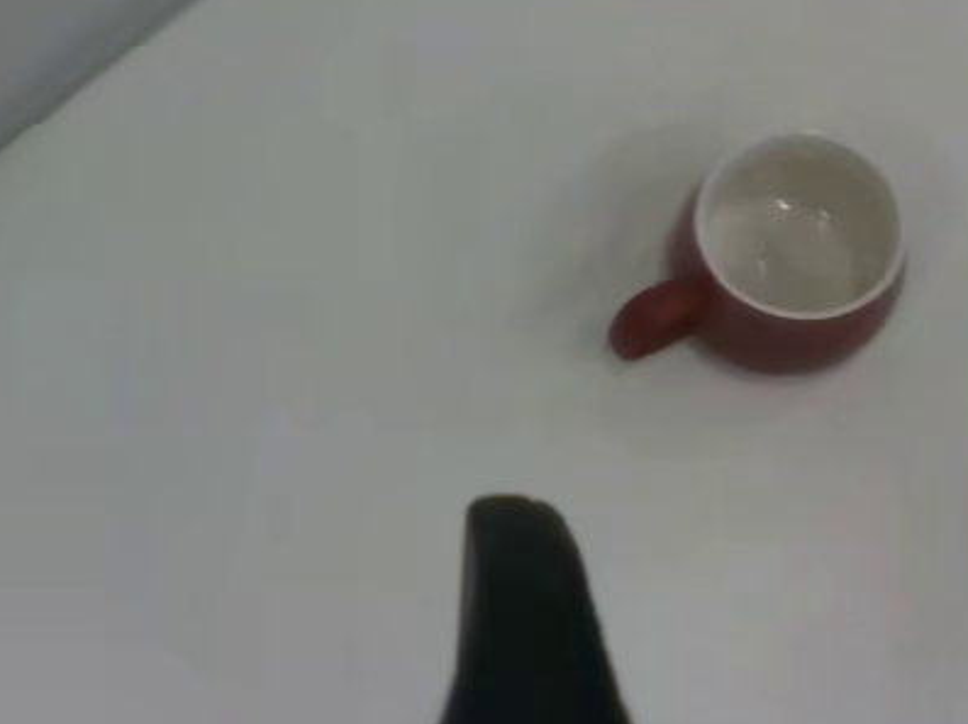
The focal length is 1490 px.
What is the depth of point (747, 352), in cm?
64.7
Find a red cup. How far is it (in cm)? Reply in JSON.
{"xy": [788, 240], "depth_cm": 65.3}
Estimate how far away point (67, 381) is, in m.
0.74
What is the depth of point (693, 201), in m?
0.64
